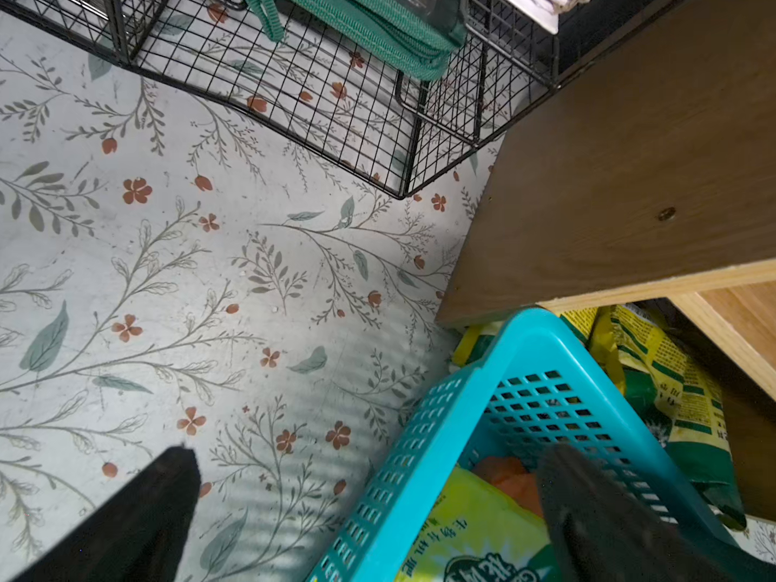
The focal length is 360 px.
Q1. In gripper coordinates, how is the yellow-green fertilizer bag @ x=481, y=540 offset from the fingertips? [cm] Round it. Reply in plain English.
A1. In the end effector's own frame, reaching the yellow-green fertilizer bag @ x=481, y=540 takes a move of 6 cm right, 12 cm down and 4 cm forward.

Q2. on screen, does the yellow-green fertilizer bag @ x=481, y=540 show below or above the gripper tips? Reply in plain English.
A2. In the photo, the yellow-green fertilizer bag @ x=481, y=540 is below the gripper tips.

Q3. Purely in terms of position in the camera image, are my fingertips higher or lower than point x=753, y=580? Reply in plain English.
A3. The fingertips are higher in the camera image.

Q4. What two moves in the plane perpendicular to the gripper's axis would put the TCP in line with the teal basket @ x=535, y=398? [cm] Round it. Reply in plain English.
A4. Aligning the claw with the teal basket @ x=535, y=398 in the gripper frame takes 11 cm right and 10 cm down.

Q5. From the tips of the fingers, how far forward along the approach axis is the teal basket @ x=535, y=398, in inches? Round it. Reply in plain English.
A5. Depth-wise, along the approach, the teal basket @ x=535, y=398 lies in front of the fingers by 4 in.

